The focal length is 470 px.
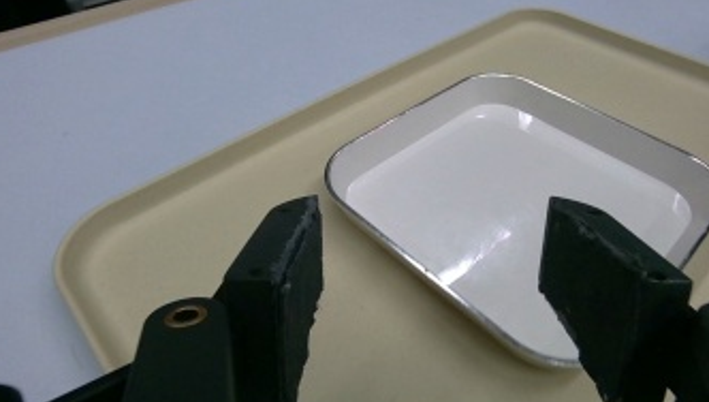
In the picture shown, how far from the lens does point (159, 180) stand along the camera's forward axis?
0.236 metres

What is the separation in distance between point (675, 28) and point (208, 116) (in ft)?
1.233

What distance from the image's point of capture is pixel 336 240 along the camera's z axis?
0.723ft

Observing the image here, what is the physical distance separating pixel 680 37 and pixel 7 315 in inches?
18.47

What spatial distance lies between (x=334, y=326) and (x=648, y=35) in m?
0.353

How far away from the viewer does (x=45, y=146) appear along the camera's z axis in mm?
285

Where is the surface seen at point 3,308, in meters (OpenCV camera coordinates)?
(-0.147, 0.046, 0.207)

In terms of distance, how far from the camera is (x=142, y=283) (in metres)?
0.208

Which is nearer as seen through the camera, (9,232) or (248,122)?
(9,232)

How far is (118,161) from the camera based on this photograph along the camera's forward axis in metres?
0.273

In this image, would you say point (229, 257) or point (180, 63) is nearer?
point (229, 257)

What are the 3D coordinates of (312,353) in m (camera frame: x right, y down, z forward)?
(-0.016, 0.059, 0.181)

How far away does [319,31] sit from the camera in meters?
0.382

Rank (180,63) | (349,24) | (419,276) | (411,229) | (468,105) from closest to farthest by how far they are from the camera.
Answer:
(419,276)
(411,229)
(468,105)
(180,63)
(349,24)

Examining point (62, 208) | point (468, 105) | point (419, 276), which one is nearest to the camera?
point (419, 276)

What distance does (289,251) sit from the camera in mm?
81

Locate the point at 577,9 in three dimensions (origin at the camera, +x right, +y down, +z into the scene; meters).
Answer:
(0.196, -0.168, 0.392)

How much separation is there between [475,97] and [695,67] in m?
0.162

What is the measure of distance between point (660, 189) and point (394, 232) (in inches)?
5.73

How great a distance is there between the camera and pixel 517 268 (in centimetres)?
20.5

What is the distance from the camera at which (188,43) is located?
0.370 meters

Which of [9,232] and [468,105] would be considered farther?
[468,105]

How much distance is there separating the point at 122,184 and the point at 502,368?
213 millimetres
